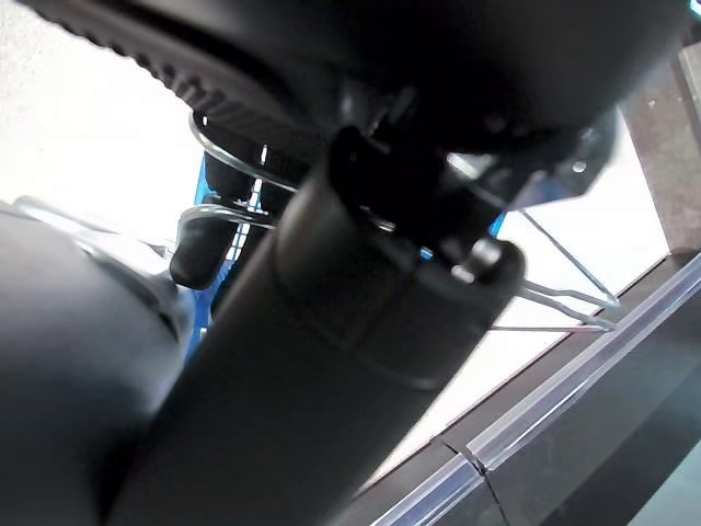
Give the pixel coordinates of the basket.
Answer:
(203, 187)

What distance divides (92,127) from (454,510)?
75.6 centimetres

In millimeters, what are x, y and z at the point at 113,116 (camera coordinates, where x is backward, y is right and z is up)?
(-489, -357, 246)

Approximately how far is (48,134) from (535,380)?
2.900ft

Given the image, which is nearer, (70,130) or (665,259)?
(70,130)

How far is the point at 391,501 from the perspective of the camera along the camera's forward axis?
52.2 centimetres

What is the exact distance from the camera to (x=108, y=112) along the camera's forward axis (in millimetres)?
488

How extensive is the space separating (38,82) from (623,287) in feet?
3.744

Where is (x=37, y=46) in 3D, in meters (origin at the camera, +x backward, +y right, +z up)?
(-0.465, -0.461, 0.345)

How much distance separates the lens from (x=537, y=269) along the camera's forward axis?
678mm

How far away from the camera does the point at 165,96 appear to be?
513 mm

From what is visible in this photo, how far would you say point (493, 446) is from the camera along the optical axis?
526mm

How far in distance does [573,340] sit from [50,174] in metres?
0.942

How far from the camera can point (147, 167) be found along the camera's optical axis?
19.61 inches

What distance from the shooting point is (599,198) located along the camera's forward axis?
73.7 cm

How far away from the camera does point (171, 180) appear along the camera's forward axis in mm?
506
